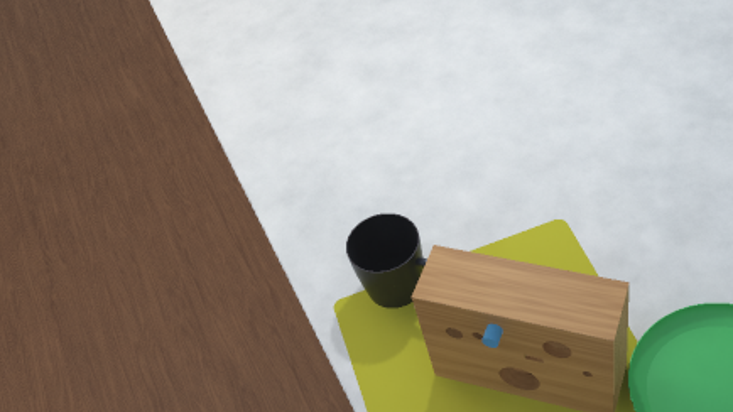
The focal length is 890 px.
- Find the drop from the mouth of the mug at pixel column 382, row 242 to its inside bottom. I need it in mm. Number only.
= 76
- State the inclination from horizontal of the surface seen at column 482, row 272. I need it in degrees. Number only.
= 0
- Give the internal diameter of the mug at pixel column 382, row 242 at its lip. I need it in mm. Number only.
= 82
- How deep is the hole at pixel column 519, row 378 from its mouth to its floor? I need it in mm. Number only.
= 19
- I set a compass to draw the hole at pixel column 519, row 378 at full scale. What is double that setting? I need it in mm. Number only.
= 44
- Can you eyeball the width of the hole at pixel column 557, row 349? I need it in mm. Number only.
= 29
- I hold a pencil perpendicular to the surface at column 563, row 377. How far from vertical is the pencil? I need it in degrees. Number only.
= 90
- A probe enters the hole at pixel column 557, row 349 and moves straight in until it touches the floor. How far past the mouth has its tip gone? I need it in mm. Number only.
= 10
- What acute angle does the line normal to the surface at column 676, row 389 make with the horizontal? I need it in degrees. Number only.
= 90
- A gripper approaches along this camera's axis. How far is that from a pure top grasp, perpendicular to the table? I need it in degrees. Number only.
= 42
